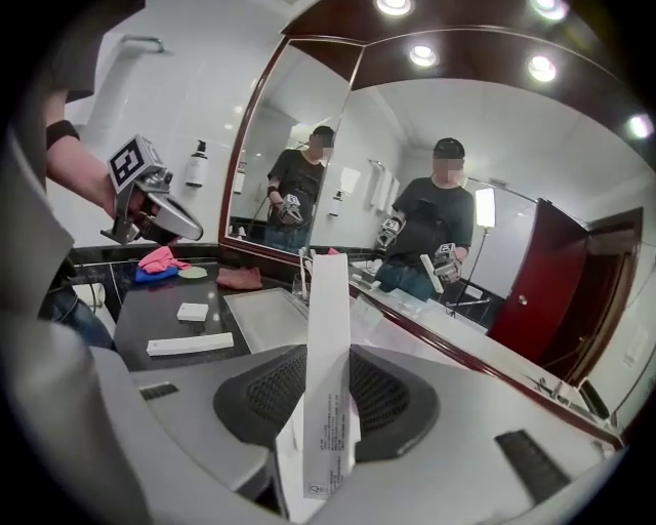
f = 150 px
For the log: distance between the long white packet located at (x=330, y=308) and the upright packet located at (x=325, y=359)?
=> 3.9 centimetres
Estimate the distance from the camera to the upright packet located at (x=325, y=359).
=> 10.3 centimetres
What distance separates the point at (x=411, y=161) from the camera?
=> 144.4 centimetres
distance camera the long white packet located at (x=330, y=308)
=> 11.7 centimetres
